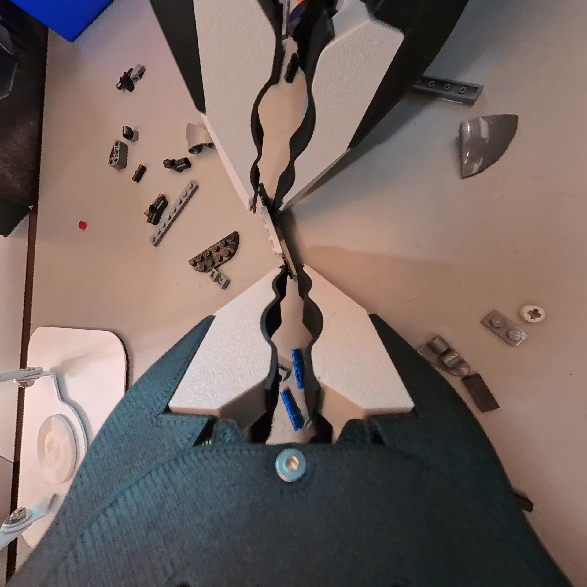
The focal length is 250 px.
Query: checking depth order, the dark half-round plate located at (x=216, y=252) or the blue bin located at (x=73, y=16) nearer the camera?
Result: The dark half-round plate
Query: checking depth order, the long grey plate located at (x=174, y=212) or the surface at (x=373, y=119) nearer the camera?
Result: The surface at (x=373, y=119)
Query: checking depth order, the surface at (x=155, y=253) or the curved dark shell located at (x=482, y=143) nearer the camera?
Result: The curved dark shell located at (x=482, y=143)
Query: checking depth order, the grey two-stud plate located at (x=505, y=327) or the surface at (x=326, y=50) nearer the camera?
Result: The surface at (x=326, y=50)
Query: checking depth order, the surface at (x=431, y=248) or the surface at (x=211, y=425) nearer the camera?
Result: The surface at (x=211, y=425)
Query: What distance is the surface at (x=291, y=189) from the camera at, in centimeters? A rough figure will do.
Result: Around 13 cm
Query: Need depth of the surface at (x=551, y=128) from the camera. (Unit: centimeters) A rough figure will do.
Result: Around 11 cm
